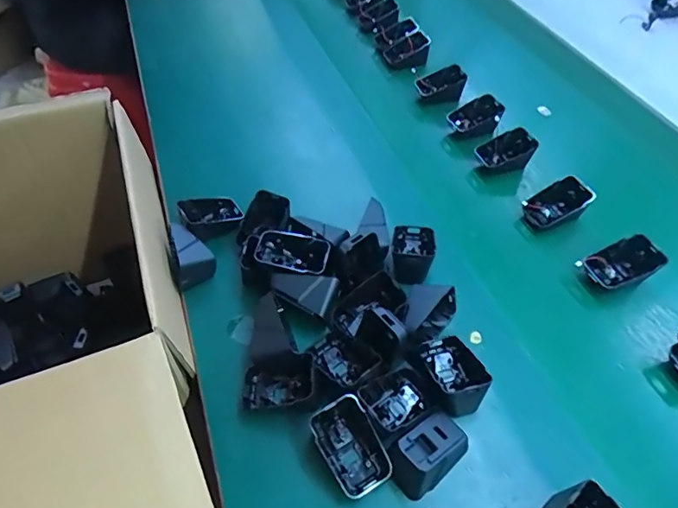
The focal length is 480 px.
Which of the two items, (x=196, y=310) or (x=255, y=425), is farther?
(x=196, y=310)

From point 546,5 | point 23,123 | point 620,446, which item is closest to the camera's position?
point 620,446

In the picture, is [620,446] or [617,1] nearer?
[620,446]

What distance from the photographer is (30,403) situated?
34.8cm

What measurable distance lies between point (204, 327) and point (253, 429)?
12.0cm

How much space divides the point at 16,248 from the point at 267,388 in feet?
1.639

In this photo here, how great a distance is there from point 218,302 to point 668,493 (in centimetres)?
42.9

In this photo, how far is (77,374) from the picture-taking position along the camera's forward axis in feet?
1.166

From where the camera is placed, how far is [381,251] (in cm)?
49.8

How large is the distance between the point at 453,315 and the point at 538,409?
110mm

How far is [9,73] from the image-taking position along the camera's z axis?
2.057 meters

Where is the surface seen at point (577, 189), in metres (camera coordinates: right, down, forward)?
(0.271, -0.073, 0.563)

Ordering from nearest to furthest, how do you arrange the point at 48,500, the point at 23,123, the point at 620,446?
the point at 48,500, the point at 620,446, the point at 23,123

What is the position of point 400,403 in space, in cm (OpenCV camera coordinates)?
(5.4, 13.1, 42.2)

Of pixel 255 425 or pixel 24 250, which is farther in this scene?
pixel 24 250

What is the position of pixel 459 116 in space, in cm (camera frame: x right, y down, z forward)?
(16.3, -18.5, 66.3)

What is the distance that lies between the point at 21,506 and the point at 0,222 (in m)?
0.450

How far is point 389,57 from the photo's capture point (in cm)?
77.5

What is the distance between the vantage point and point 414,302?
44.2 cm

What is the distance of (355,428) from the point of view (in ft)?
1.295

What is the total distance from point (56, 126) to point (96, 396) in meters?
0.362

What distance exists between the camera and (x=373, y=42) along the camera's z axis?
2.643 feet

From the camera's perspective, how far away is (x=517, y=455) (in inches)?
15.79
